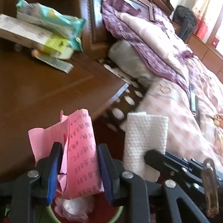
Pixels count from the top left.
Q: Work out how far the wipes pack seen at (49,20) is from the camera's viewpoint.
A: 253mm.
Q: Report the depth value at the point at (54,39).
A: 291mm.
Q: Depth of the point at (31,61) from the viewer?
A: 277mm.
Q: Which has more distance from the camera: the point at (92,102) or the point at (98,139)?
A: The point at (98,139).
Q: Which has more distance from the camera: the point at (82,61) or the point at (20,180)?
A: The point at (82,61).
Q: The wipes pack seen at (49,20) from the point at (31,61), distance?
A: 107mm.
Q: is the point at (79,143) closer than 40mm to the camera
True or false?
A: False.
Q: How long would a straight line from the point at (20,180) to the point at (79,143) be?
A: 57mm.
